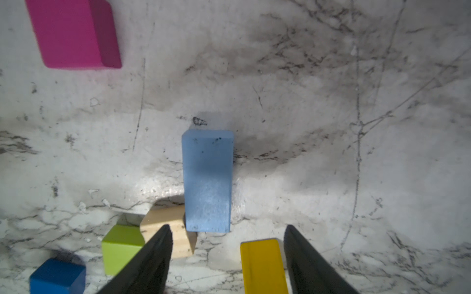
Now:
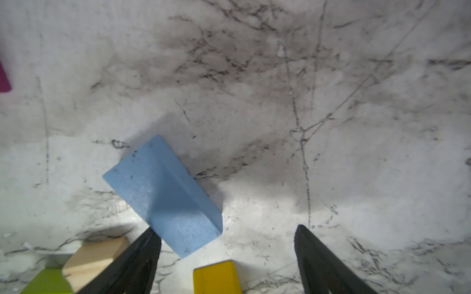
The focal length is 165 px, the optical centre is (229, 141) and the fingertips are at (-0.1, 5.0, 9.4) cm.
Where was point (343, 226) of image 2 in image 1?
[385, 220]
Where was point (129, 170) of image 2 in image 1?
[203, 145]
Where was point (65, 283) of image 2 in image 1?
[141, 238]
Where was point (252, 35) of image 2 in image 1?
[330, 34]
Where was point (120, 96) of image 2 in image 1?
[207, 79]
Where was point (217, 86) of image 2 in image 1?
[291, 77]
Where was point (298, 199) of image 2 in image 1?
[347, 189]
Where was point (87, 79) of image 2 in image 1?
[183, 63]
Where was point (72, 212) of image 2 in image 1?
[148, 177]
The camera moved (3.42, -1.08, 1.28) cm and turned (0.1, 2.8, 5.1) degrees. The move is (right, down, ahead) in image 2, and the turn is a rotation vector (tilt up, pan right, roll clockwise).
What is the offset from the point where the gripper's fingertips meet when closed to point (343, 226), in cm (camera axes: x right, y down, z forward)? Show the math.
Match in image 1: (385, 220)
Lens distortion: small
Without the rotation = (385, 220) rotated by (-0.1, -2.8, -5.1) degrees = (377, 204)
Shift in x = 377 - 343 = 34 px
Pixels from centre = 377 - 229 = 148 px
Depth = (focal length * move right - pixels from centre * move ahead) / shift = (165 * 3.42 - 148 * 1.28) / 34 = (564.3 - 189.44) / 34 = 374.86 / 34 = 11.0 cm
Right of the camera ≈ 7.7 cm
Down from the camera ≈ 5.4 cm
From the fingertips = (right, down, depth) - fingertips = (7.7, 5.4, 11.0) - (-0.1, 5.0, 9.4) = (7.8, 0.4, 1.6) cm
Between the fingers? no
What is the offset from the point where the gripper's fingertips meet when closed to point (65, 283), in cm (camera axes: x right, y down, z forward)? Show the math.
Match in image 1: (141, 238)
Lens distortion: small
Without the rotation = (141, 238) rotated by (-0.1, -2.8, -5.1) degrees = (140, 249)
Shift in x = 140 - 65 = 75 px
Pixels from centre = 140 - 229 = -89 px
Depth = (focal length * move right - pixels from centre * move ahead) / shift = (165 * 3.42 - (-89) * 1.28) / 75 = (564.3 - (-113.92)) / 75 = 678.22 / 75 = 9.0 cm
Right of the camera ≈ -9.0 cm
Down from the camera ≈ 7.4 cm
From the fingertips = (right, down, depth) - fingertips = (-9.0, 7.4, 9.0) - (-0.1, 5.0, 9.4) = (-8.9, 2.4, -0.4) cm
Between the fingers? no
